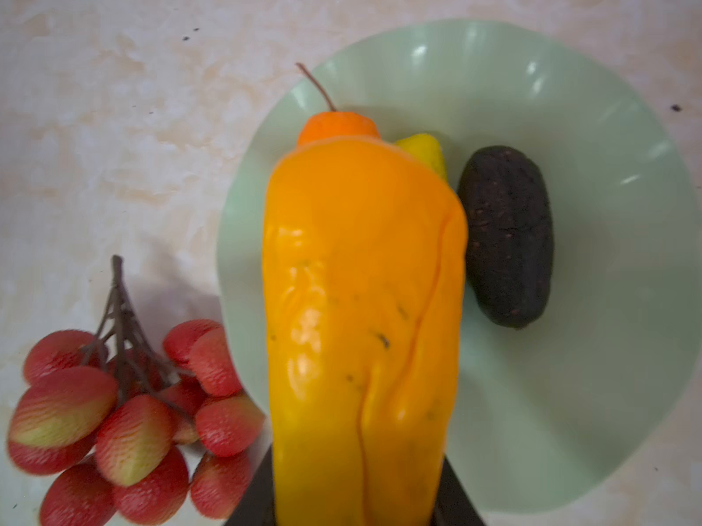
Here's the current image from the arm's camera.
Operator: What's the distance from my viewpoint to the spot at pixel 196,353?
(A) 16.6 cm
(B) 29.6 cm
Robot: A
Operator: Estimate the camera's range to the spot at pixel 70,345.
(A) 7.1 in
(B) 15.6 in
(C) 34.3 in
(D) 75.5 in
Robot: A
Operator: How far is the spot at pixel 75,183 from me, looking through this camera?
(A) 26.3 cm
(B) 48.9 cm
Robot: A
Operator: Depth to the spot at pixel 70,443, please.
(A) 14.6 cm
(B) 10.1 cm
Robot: A
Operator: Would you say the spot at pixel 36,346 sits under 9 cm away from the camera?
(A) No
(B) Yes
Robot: A
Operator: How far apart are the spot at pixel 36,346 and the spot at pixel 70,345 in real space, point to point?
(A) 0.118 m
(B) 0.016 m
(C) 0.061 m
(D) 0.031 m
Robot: B
